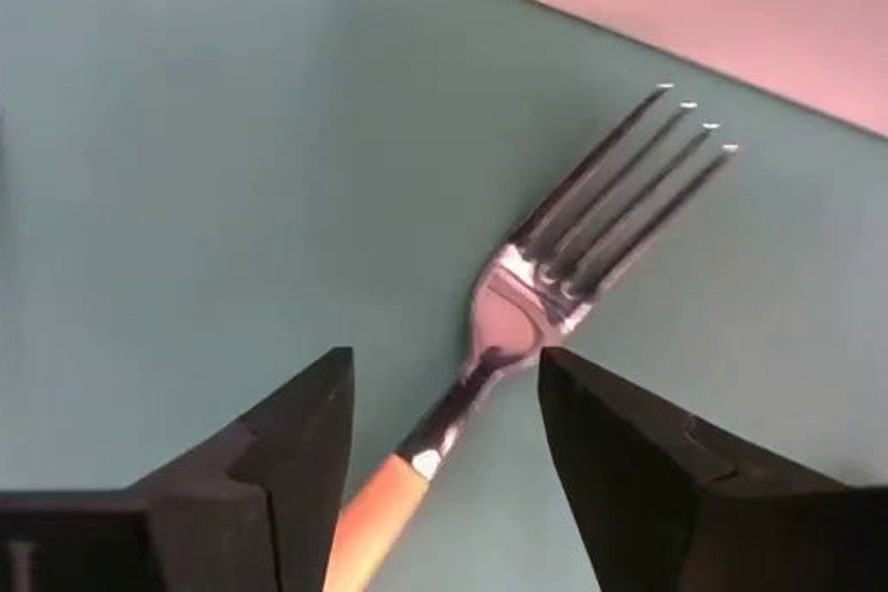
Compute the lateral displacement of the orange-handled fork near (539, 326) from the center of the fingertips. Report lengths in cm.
Right: 1.9 cm.
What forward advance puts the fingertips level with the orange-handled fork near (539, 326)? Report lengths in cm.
1.9 cm.
